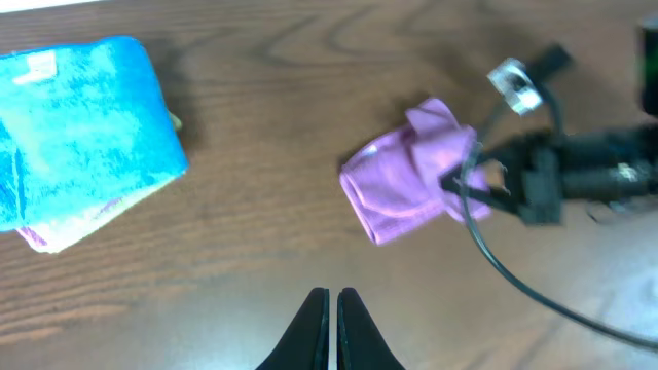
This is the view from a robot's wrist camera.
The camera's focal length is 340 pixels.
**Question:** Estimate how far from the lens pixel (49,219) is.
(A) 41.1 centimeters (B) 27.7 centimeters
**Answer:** B

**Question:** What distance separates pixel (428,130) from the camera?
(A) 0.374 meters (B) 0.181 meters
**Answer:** A

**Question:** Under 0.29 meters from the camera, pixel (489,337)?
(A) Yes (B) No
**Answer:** B

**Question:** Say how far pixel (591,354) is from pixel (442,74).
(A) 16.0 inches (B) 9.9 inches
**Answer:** A

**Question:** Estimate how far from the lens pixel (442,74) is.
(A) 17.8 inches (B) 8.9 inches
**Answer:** A

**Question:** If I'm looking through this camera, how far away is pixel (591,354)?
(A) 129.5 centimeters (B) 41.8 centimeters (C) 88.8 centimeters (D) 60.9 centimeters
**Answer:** B

